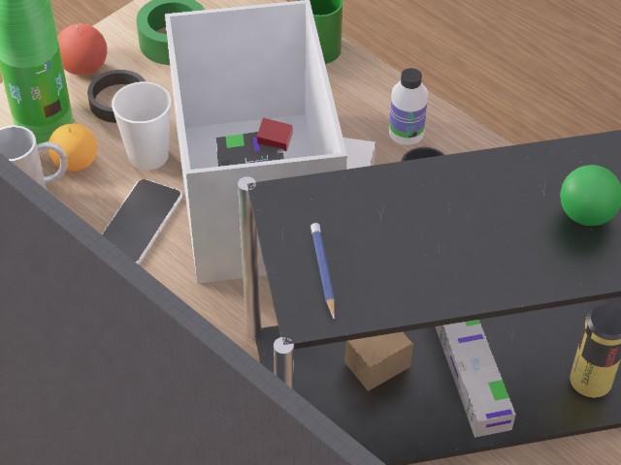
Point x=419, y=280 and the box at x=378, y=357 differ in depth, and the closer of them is point x=419, y=280.
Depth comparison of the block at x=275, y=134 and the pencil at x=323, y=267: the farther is the block.
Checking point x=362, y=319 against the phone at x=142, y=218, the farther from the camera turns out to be the phone at x=142, y=218.
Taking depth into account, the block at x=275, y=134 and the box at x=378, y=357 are 1 ft apart.
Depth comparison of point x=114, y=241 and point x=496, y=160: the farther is point x=114, y=241.
